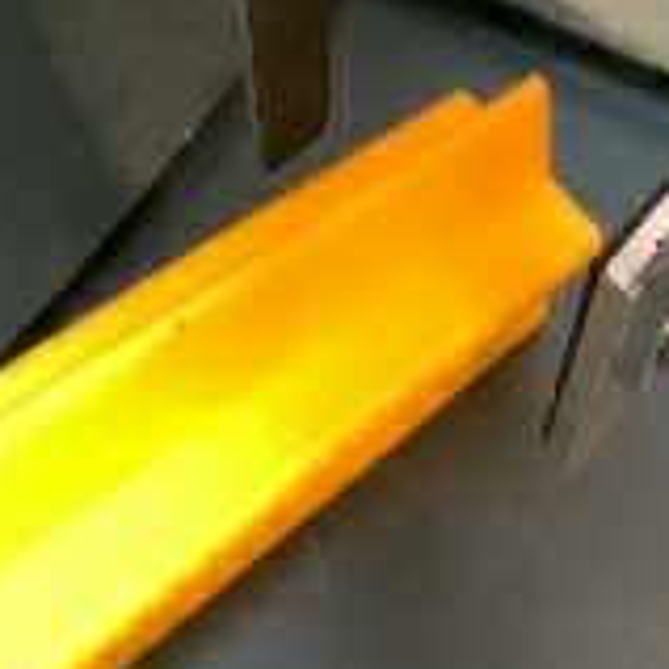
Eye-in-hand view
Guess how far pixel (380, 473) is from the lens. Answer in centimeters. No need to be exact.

16

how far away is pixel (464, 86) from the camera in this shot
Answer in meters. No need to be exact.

0.24

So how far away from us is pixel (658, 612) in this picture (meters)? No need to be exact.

0.15

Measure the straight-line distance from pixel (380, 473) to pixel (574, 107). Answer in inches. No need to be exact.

5

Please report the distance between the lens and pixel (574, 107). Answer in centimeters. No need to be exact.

23

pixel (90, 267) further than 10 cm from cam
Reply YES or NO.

YES

